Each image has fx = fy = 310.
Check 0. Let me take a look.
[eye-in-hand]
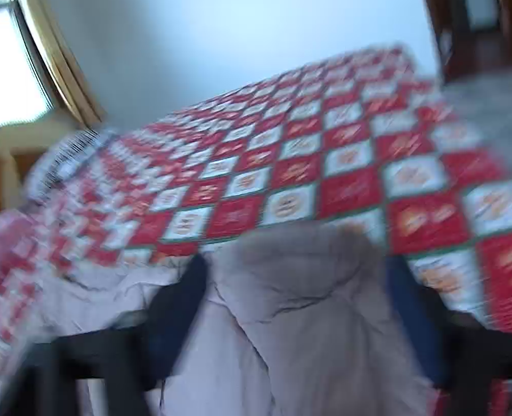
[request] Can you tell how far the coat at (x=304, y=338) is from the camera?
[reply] 23cm.
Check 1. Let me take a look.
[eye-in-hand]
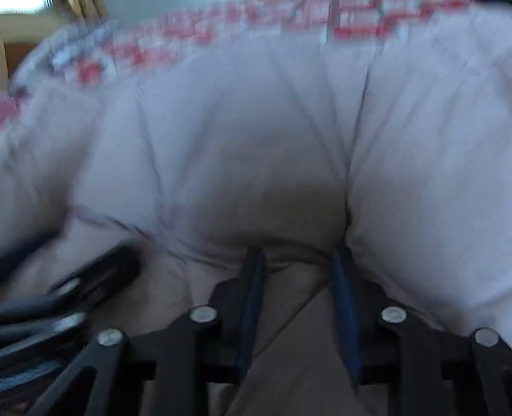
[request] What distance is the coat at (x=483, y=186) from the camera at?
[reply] 9cm.
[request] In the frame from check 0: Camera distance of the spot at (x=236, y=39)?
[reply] 185cm.
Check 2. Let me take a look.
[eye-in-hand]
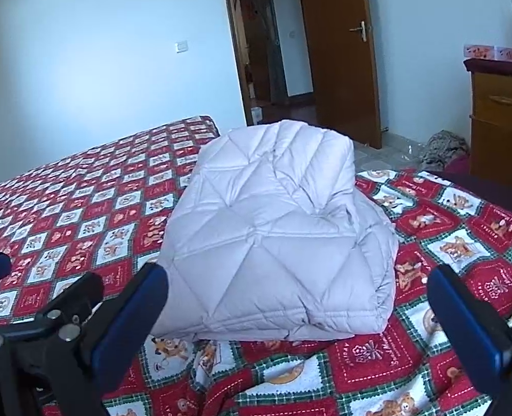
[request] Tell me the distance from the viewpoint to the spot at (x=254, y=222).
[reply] 35cm.
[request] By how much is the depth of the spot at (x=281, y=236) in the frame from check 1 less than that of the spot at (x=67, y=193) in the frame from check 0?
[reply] 96cm.
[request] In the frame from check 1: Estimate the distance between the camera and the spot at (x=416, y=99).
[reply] 12cm.
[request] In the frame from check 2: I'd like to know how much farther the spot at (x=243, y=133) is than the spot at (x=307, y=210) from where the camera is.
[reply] 11cm.
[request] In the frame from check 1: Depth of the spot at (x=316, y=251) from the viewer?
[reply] 12cm.
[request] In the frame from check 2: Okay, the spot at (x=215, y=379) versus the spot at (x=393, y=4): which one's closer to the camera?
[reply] The spot at (x=215, y=379).
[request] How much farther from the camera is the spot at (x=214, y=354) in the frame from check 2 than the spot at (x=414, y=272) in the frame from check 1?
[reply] 19cm.
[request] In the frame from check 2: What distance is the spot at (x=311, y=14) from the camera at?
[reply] 230cm.
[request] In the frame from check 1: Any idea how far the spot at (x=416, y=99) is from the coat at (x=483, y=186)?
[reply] 5cm.
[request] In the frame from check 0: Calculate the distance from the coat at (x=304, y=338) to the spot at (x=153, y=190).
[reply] 59cm.
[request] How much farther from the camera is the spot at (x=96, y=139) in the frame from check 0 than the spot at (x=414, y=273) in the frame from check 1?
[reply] 140cm.
